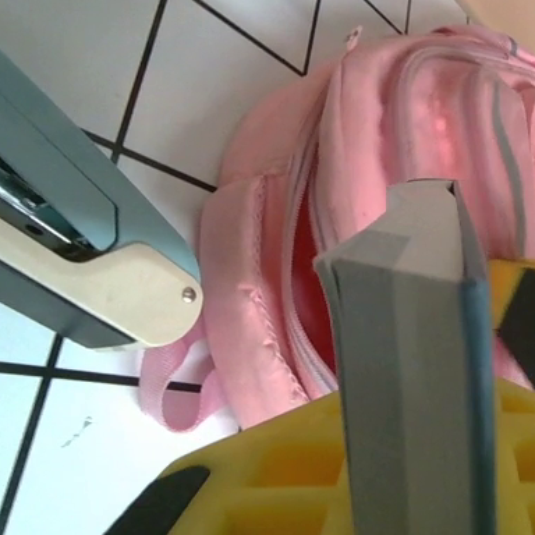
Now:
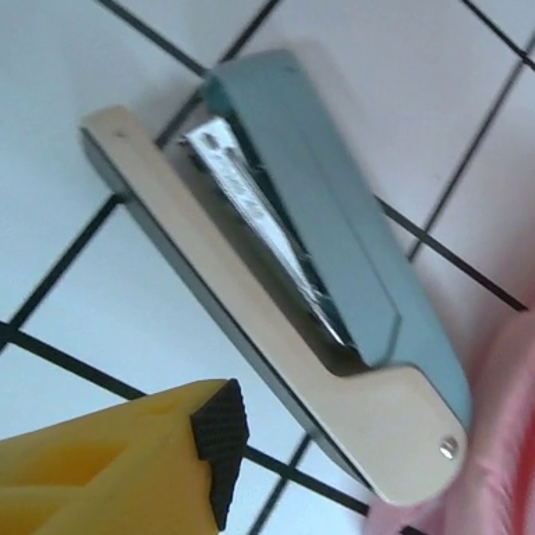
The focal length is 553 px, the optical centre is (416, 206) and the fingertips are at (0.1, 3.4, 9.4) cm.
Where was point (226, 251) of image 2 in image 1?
out of view
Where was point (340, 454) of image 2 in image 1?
[97, 322]
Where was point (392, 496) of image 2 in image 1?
[153, 341]
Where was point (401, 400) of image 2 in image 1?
[138, 269]
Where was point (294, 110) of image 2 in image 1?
out of view
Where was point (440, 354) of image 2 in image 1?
[161, 230]
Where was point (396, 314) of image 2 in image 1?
[114, 205]
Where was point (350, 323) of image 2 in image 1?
[74, 220]
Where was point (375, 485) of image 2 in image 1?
[136, 336]
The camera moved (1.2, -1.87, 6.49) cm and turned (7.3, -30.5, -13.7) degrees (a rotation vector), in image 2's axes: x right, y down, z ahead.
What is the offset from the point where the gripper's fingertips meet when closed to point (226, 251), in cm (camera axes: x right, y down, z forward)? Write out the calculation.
In image 1: out of view, so can't triangulate
Depth by eye ≈ 15.2 cm
Right of the camera = (x - centre x) · depth / focal length = (226 - 416) · 15.2 / 553 = -5.2 cm
Down from the camera = (y - centre y) · depth / focal length = (251 - 206) · 15.2 / 553 = 1.2 cm
Offset = (right, down, depth) - fingertips = (-5.2, 1.2, 15.2) - (0.1, 3.4, 9.4) = (-5.3, -2.2, 5.8) cm
Is that point where the fingertips would close? no
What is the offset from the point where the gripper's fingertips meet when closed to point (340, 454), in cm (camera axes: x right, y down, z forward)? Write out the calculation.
In image 1: (97, 322)
Lens distortion: small
Without the rotation = (97, 322) rotated by (-7.3, 30.5, 13.7) degrees = (392, 338)
Parallax in y = 338 - 454 = -116 px
Pixels from centre = 338 - 206 = 132 px
Depth = (focal length · move down - pixels from centre · move ahead) / parallax = (553 · (-1.87) - 132 · 6.49) / (-116) = (-1034.11 - 856.68) / (-116) = -1890.79 / (-116) = 16.3 cm
Right of the camera = (x - centre x) · depth / focal length = (340 - 416) · 16.3 / 553 = -2.2 cm
Down from the camera = (y - centre y) · depth / focal length = (454 - 206) · 16.3 / 553 = 7.3 cm
Offset = (right, down, depth) - fingertips = (-2.2, 7.3, 16.3) - (0.1, 3.4, 9.4) = (-2.3, 3.9, 6.9) cm
Is that point where the fingertips would close? no
